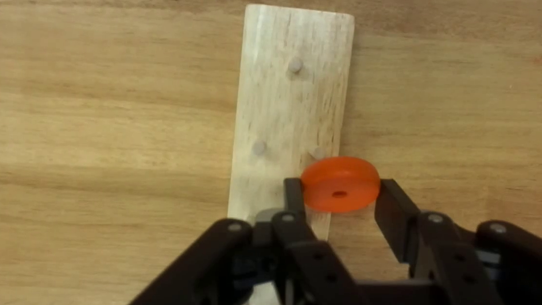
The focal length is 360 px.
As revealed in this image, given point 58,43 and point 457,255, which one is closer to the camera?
point 457,255

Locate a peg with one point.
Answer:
[317,153]

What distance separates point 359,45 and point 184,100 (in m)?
0.10

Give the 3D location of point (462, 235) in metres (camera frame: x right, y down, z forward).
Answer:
(0.066, 0.029, 0.122)

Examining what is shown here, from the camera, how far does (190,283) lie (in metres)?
0.09

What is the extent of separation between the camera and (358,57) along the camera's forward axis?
18.7 centimetres

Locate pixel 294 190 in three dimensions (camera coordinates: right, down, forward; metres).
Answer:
(0.010, 0.016, 0.150)

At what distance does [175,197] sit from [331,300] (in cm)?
13.2

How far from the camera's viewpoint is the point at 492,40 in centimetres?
18.8

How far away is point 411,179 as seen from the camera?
0.641 ft

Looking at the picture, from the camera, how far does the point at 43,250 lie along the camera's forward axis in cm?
19.4

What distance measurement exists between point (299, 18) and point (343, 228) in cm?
11.3

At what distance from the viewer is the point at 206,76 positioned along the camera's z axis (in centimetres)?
18.6

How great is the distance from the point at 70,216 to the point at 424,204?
7.64 inches

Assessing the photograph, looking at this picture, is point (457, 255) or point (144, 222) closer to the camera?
point (457, 255)

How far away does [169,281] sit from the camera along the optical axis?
0.302 ft

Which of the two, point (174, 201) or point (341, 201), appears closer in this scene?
point (341, 201)

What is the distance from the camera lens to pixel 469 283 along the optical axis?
8.5 cm
